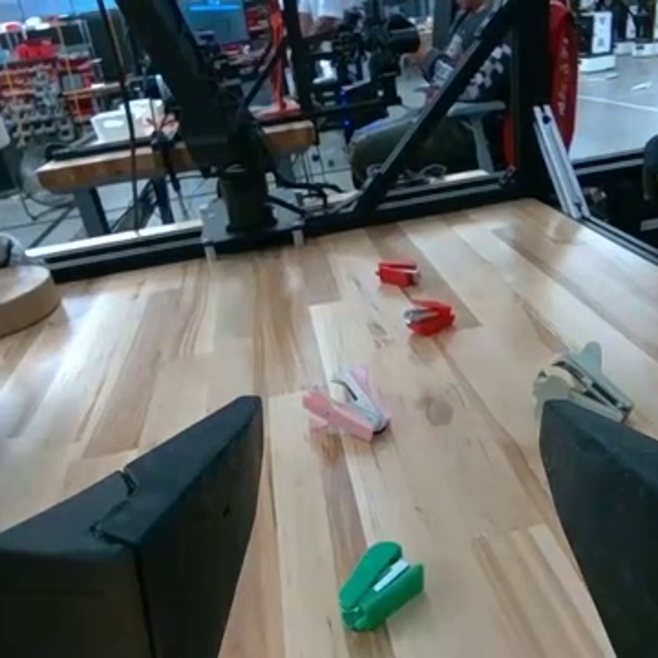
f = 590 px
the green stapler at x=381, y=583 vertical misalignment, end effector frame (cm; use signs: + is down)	13.8
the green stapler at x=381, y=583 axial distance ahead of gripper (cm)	11.2
